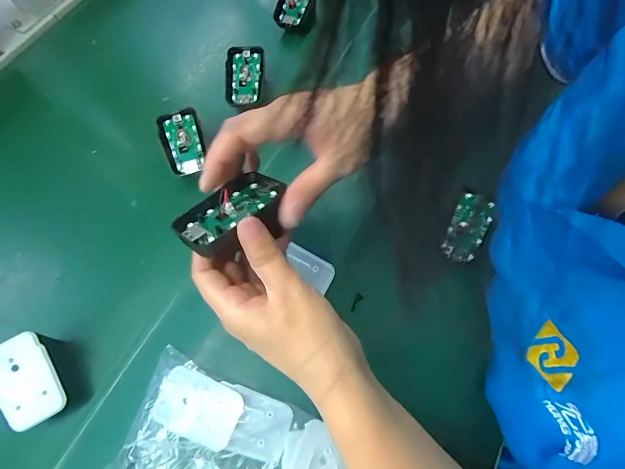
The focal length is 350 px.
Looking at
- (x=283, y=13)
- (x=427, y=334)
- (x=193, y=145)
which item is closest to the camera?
(x=427, y=334)

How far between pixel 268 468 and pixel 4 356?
0.739ft

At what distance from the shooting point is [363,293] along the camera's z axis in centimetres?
32.3

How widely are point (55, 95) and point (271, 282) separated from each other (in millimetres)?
569

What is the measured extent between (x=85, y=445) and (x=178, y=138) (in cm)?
28.9

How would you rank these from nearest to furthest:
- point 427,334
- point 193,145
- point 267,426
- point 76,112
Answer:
1. point 267,426
2. point 427,334
3. point 193,145
4. point 76,112

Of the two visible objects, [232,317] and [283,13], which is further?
[283,13]

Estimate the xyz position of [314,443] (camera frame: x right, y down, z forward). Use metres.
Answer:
(0.002, 0.161, 0.267)

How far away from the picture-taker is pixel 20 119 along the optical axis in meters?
0.519

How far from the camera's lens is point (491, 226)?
311mm

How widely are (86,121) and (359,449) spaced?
2.256 feet

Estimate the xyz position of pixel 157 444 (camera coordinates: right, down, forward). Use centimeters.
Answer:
(-12.3, 16.6, 27.4)

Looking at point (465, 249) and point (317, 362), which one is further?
point (465, 249)

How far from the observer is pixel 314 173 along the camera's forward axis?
22.2cm

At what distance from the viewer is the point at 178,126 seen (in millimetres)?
370

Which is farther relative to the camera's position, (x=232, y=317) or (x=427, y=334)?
(x=427, y=334)

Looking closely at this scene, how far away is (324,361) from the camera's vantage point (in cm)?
19.5

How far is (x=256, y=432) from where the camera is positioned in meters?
0.275

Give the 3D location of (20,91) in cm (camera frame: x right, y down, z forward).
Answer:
(-41.6, -20.4, 49.5)

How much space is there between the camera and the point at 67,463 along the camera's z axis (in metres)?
0.274

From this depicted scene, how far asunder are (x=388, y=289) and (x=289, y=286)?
0.156m

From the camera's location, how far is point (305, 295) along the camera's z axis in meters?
0.199

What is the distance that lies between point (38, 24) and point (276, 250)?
540 mm
